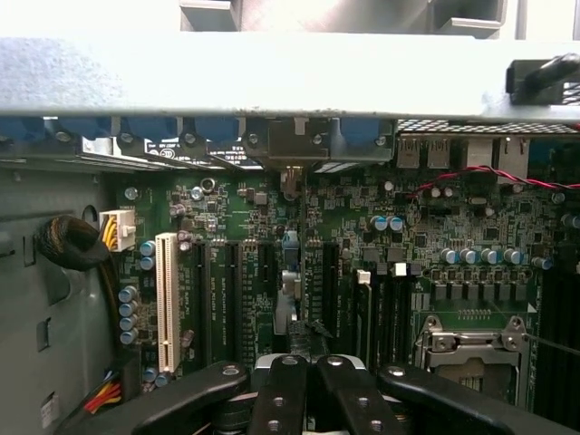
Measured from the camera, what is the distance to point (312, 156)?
116 millimetres

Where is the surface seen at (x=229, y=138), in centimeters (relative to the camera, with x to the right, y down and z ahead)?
(-1.8, -2.5, 10.9)

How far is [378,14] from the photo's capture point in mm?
230

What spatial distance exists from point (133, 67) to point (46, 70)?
0.059ft

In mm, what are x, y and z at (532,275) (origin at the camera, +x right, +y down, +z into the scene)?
(158, 35, 230)

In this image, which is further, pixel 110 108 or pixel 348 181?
pixel 348 181

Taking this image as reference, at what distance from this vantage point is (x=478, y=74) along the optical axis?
73 millimetres

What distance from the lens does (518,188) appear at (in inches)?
8.40

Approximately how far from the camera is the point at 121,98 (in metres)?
0.073

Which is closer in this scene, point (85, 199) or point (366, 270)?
point (85, 199)

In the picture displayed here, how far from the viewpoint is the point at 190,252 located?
22.4 cm

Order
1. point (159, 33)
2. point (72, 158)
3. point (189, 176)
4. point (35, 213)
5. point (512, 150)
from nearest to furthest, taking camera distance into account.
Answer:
point (159, 33) → point (72, 158) → point (35, 213) → point (512, 150) → point (189, 176)

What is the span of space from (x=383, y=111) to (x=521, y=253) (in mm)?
200

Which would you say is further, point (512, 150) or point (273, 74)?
point (512, 150)

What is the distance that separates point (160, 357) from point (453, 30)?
259mm

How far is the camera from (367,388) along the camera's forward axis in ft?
0.298

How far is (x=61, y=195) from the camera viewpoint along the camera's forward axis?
182 millimetres

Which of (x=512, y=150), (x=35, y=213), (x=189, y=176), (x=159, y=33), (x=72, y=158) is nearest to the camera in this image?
(x=159, y=33)

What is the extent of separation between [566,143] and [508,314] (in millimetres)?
113

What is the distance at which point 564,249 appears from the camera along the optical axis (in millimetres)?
228

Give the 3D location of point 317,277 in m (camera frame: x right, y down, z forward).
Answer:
(0.018, 0.036, 0.229)

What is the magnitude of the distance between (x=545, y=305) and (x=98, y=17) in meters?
0.346

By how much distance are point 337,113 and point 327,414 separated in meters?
0.075
